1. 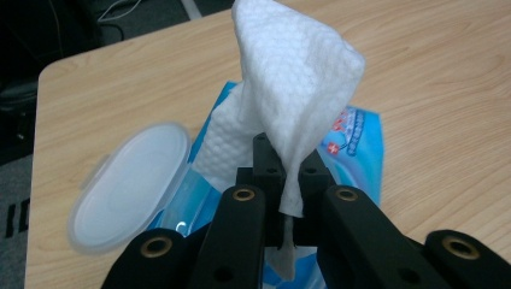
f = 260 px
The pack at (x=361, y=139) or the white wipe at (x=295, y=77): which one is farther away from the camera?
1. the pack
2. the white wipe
1.
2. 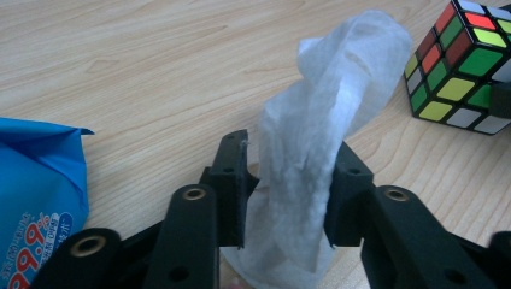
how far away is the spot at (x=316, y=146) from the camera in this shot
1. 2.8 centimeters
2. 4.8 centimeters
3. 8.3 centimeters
3.
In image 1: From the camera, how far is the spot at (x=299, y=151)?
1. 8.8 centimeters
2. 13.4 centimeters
1.
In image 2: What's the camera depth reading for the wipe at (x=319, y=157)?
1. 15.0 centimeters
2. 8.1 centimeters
2.
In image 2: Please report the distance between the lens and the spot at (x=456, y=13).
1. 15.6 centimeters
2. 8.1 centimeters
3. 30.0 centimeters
1.
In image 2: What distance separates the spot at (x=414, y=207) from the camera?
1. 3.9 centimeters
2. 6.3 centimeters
2.
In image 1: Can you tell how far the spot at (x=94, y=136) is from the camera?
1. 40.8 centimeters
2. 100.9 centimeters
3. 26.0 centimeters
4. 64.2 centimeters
3.
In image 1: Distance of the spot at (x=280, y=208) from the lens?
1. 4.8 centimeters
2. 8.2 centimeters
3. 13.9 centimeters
2.
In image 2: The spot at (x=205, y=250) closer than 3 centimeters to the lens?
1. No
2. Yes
1.
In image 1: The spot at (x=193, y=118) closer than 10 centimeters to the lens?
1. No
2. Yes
1.
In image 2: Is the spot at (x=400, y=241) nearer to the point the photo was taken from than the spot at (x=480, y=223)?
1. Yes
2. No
1.
